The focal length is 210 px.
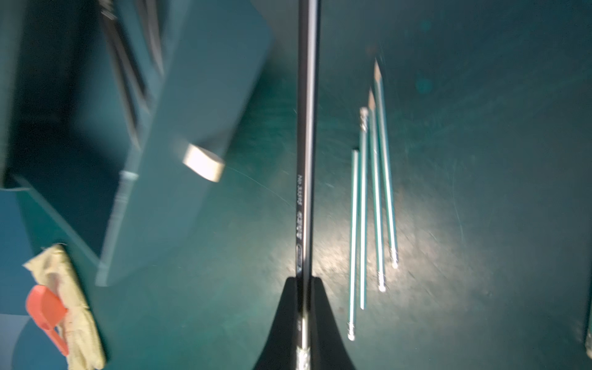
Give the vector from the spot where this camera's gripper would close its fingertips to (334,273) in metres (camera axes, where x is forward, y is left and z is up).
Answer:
(0.132, -0.038, -0.045)

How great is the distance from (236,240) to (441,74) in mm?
268

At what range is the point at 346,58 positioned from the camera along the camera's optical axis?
0.660 feet

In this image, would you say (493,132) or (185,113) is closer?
(185,113)

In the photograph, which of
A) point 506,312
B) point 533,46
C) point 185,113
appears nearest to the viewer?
point 185,113

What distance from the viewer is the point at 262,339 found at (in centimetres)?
26.8

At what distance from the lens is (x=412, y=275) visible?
0.655 ft

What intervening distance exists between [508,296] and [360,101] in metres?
0.203

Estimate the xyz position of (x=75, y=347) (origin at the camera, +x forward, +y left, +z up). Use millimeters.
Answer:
(416, 439, -316)

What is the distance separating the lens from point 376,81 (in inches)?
7.62

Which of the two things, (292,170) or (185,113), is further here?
(292,170)

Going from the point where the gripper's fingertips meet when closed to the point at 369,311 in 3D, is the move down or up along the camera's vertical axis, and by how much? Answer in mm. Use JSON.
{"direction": "down", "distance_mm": 79}

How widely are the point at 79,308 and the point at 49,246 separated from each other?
5.55 inches

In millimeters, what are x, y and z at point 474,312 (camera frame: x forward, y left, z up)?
(185, -161, -111)

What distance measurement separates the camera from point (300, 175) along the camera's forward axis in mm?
82

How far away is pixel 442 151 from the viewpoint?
18.2cm

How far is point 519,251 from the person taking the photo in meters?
0.171

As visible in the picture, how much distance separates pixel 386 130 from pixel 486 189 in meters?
0.093

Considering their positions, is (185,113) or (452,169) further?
(452,169)

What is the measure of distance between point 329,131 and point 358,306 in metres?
0.175

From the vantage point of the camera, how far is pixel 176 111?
10.8 centimetres

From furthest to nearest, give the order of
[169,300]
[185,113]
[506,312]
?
[169,300] → [506,312] → [185,113]

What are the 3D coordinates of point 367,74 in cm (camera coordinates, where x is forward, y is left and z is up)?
(19.6, -6.9, 9.2)

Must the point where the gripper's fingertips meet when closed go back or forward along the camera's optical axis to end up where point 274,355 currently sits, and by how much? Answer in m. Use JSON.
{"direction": "back", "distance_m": 0.032}

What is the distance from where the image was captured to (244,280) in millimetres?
268

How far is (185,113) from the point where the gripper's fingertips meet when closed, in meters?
0.108
